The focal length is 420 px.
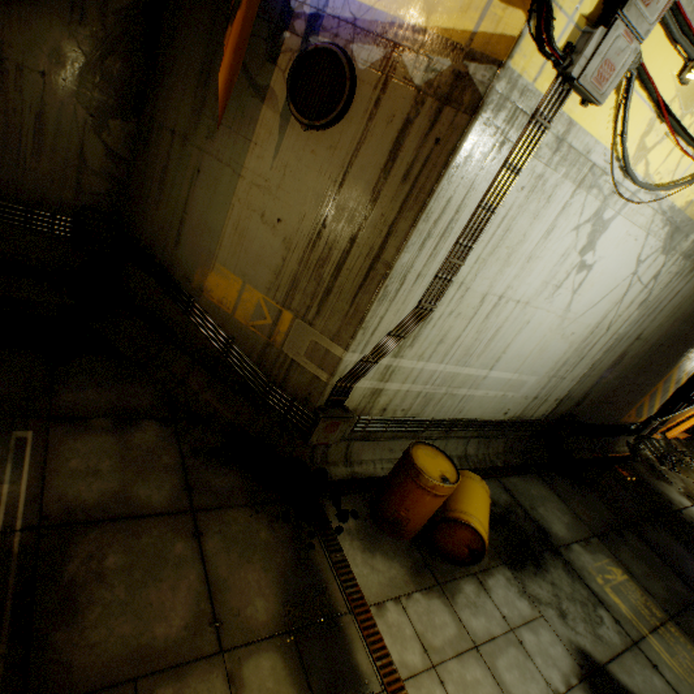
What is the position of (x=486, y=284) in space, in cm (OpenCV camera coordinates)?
(184, -84, 568)

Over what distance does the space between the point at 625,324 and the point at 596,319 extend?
108cm

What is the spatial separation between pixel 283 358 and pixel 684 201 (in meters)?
6.40

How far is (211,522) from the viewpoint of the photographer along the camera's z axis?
4.78 metres

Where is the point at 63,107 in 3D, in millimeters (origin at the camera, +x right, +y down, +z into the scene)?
(-3701, -3123, 5217)

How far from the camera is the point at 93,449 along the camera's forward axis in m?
4.82

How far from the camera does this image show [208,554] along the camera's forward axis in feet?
14.7

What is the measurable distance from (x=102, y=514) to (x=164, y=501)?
2.15 ft

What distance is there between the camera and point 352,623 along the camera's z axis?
15.1 feet

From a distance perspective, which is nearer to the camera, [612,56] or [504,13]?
[504,13]

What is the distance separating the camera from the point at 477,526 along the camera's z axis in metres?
5.68

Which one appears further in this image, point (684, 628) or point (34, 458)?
point (684, 628)

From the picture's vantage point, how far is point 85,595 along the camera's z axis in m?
3.63

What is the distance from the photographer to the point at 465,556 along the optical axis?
19.2 feet

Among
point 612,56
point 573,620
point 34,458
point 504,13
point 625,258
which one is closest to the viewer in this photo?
point 504,13

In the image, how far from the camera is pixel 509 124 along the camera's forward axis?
4295 millimetres

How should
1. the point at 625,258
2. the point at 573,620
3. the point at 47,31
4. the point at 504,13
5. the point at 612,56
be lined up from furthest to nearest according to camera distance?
the point at 625,258 > the point at 573,620 > the point at 47,31 > the point at 612,56 > the point at 504,13

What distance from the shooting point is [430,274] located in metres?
5.09

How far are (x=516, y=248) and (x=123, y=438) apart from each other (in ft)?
18.4

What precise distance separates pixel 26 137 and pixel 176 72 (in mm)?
2151

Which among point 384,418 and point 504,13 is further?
point 384,418

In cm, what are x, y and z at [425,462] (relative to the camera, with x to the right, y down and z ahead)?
(103, 155, 564)

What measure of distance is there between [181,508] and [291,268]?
3.17 metres
